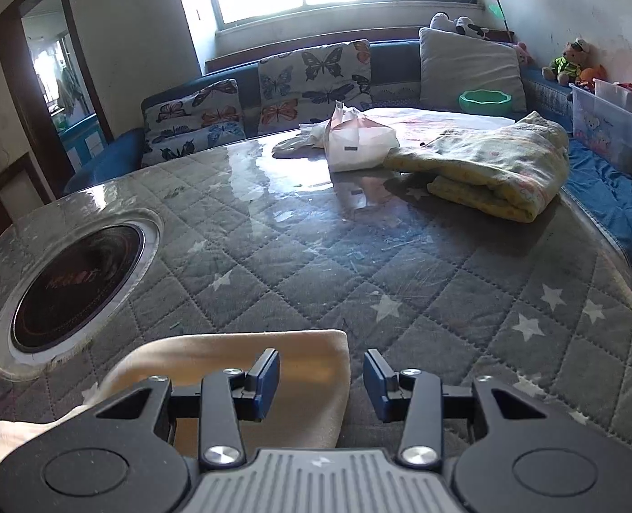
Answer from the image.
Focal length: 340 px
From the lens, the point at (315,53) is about 1559 mm away.
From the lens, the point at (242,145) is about 579 mm away.
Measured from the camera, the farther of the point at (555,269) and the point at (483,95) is the point at (483,95).
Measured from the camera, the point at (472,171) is 289 mm away.
